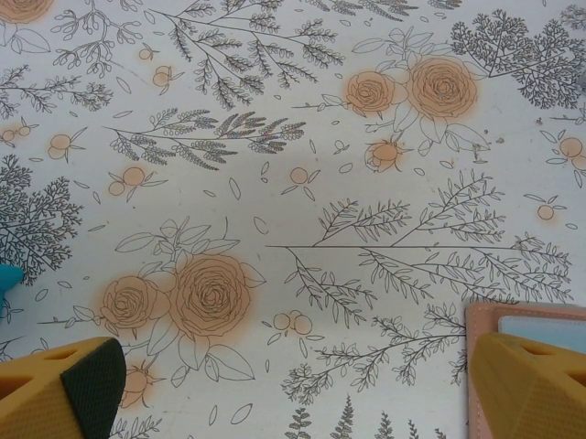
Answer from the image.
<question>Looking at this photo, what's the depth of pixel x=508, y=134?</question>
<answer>20.0 cm from the camera.</answer>
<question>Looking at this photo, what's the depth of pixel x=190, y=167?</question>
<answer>19.7 cm from the camera.</answer>
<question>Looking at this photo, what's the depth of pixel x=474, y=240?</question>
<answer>18.7 cm from the camera.</answer>
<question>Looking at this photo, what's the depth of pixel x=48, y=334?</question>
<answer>17.8 cm from the camera.</answer>
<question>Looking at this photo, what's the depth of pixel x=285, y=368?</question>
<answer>17.4 cm from the camera.</answer>
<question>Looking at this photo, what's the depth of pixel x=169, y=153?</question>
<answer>19.9 cm from the camera.</answer>
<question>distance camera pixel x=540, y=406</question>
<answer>6.9 cm.</answer>
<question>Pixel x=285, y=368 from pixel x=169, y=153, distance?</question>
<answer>12.9 cm</answer>
